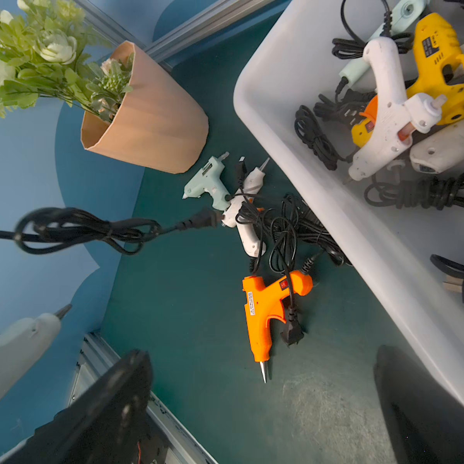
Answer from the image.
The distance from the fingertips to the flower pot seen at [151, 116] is forty-four centimetres.
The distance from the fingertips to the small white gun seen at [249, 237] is thirty centimetres.
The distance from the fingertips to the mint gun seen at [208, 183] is forty-one centimetres.
